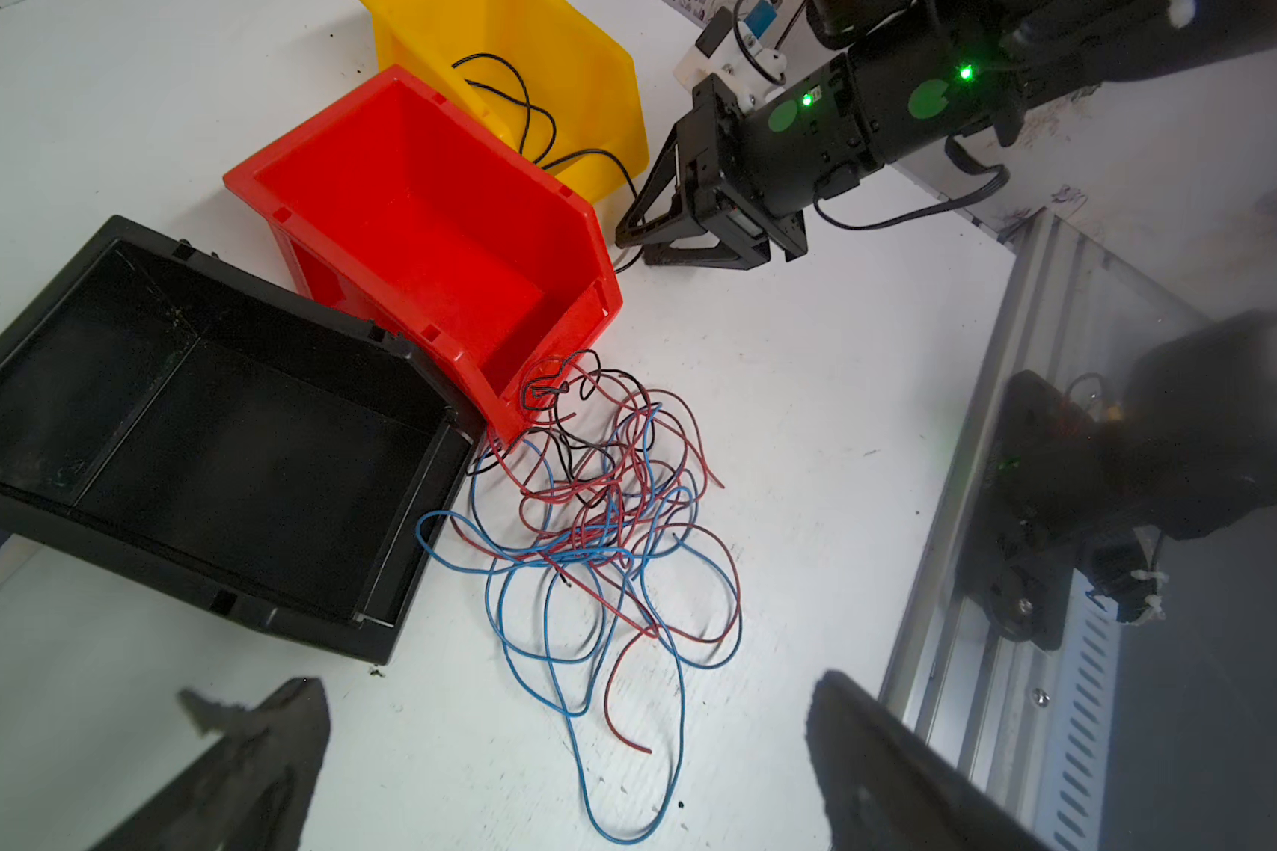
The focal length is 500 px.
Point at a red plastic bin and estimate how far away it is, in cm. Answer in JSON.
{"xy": [431, 236], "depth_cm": 34.0}
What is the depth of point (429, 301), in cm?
32.2
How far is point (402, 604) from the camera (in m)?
0.230
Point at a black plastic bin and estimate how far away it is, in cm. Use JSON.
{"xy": [197, 429], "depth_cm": 26.4}
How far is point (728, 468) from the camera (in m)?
0.328
